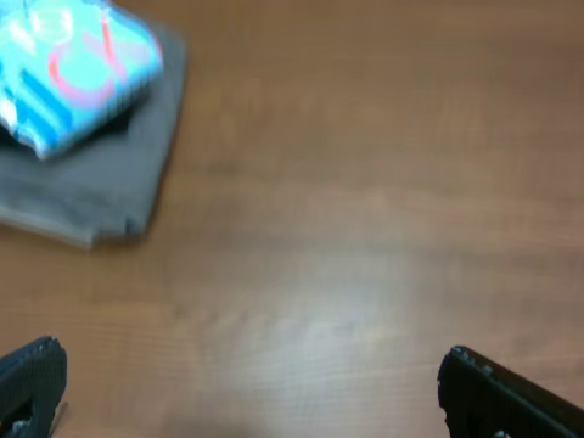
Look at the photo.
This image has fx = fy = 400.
Between the point at 17,51 and the point at 331,263, the one lying at greater depth is the point at 331,263.
The T-shirt near 35,67 and the point at 482,312 sit about 498 millimetres from each other.
The distance separating the grey garment near 79,183 and the point at 85,65 is roughly 110 millimetres.
